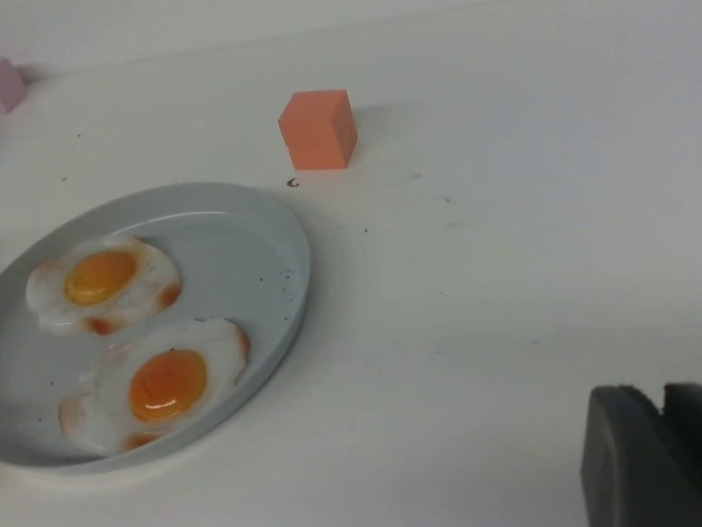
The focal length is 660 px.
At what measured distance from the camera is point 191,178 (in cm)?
44.2

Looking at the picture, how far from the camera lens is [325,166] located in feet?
1.356

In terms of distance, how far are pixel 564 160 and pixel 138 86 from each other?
0.360 metres

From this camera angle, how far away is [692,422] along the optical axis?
0.094 meters

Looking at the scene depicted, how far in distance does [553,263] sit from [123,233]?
0.821ft

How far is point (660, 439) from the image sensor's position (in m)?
0.088

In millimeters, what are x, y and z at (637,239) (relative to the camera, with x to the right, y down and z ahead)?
(137, -11, 312)

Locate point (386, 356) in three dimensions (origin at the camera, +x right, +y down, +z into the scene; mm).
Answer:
(16, 42, 299)

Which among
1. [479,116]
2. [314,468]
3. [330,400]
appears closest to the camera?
[314,468]

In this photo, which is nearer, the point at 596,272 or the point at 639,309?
the point at 639,309

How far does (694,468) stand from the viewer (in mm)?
88

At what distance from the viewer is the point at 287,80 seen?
1.669 feet

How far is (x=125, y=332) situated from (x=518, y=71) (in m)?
0.297

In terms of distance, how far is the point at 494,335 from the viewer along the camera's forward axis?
293 millimetres

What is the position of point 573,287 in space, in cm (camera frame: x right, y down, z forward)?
(10.3, 1.1, 30.1)

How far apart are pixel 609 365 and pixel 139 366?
21.3 cm

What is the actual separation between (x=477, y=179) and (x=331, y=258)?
0.095 metres

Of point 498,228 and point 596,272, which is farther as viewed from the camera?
point 498,228

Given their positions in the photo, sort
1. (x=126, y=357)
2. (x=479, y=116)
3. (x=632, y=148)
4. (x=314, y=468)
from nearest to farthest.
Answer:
(x=314, y=468) < (x=126, y=357) < (x=632, y=148) < (x=479, y=116)

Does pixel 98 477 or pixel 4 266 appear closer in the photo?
pixel 98 477

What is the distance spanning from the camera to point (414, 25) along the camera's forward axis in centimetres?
52.7

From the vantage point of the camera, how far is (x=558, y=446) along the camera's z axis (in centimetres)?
24.9

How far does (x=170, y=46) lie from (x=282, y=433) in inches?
16.32
